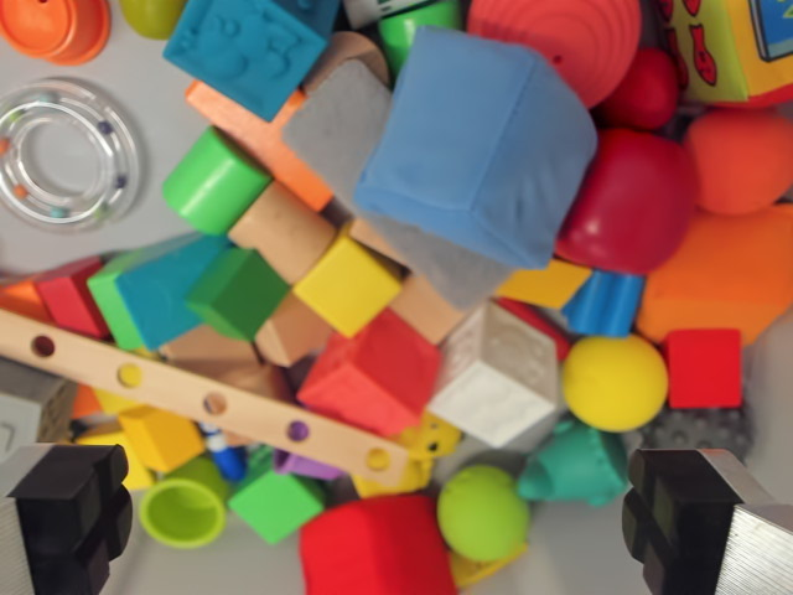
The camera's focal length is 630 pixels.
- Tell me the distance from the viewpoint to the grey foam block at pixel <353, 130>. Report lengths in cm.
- 28.8 cm
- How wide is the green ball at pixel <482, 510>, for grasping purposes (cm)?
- 5.5 cm
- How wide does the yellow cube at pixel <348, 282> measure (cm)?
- 4.4 cm
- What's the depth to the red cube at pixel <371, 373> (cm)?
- 34.4 cm
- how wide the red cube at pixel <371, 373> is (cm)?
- 7.0 cm
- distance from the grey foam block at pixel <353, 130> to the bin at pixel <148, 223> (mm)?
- 160 mm
